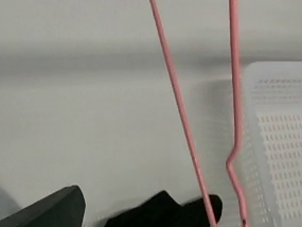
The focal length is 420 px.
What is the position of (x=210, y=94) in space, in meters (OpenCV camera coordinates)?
(0.093, -0.029, 0.646)

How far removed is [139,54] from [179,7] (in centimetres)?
11.9

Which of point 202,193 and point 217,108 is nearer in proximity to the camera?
point 202,193

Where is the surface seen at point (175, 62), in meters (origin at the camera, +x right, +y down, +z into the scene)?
(0.039, -0.076, 0.645)

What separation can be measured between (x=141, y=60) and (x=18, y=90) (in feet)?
0.580

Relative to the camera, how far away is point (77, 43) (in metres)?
0.601

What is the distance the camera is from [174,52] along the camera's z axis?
2.135ft

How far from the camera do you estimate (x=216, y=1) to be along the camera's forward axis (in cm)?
71.6

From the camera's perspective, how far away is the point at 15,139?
1.731ft

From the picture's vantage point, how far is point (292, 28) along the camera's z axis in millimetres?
762

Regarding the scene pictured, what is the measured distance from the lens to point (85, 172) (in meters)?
0.541

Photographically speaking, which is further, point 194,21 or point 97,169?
point 194,21

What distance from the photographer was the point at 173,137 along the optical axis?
0.599 metres

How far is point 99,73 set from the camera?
23.46 inches

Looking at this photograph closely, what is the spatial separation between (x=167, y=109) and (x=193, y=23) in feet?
0.531

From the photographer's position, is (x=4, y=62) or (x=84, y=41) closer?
(x=4, y=62)

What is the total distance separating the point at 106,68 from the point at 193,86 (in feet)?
0.438

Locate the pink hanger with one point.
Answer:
[179,97]
